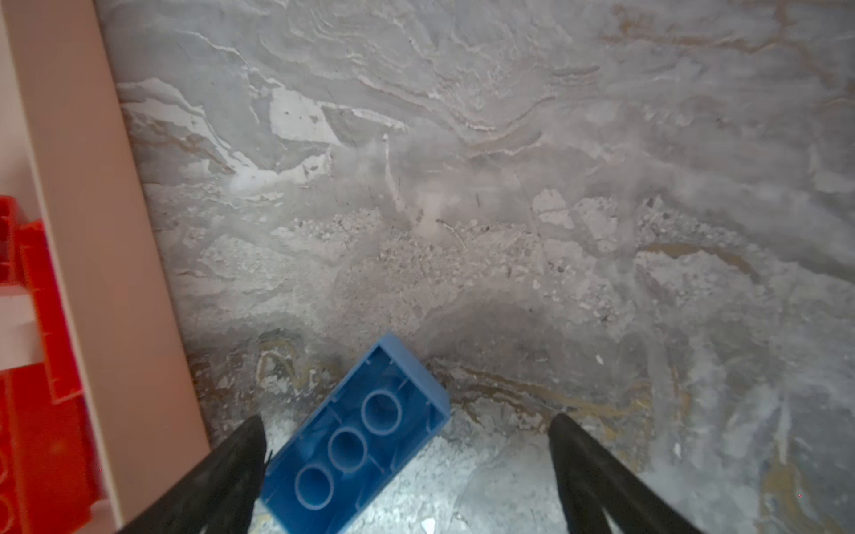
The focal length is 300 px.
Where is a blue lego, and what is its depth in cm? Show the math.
Location: (384, 412)
Edge pixels: (316, 409), (390, 480)
Size in pixels = √((390 − 316)² + (480 − 409)²) = 103 px
Actual size ≈ 3.2 cm
Depth = focal length × actual size ÷ size in pixels = 300 × 3.2 ÷ 103 = 9.3 cm
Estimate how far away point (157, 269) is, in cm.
12.7
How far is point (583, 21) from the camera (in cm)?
11.6
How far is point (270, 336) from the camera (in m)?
0.12
